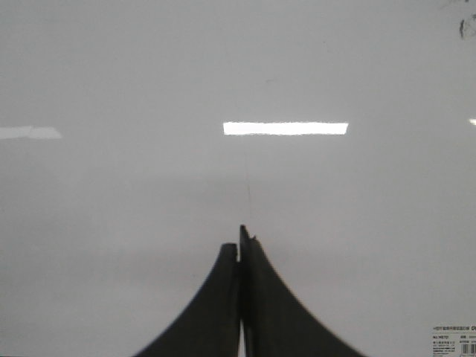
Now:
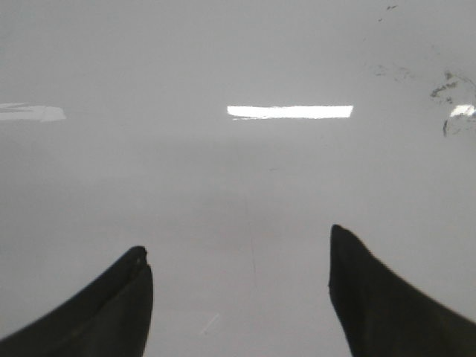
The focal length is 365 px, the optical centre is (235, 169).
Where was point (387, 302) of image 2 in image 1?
on the gripper
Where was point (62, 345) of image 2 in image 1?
on the gripper
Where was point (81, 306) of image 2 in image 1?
on the gripper
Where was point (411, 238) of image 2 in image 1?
[429, 157]
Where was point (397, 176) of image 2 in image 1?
[411, 85]
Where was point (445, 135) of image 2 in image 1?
[463, 37]
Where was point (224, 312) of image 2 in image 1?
[215, 251]
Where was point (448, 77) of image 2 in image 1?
out of view
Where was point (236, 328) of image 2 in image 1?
hidden
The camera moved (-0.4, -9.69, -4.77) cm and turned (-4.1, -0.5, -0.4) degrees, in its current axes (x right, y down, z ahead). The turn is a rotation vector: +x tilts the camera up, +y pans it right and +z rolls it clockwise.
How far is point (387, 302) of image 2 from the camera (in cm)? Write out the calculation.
In image 1: it moves with the camera, so can't triangulate
Depth by eye ≈ 7.9 cm
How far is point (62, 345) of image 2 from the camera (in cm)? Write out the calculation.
In image 1: it moves with the camera, so can't triangulate
Depth by eye ≈ 6.5 cm
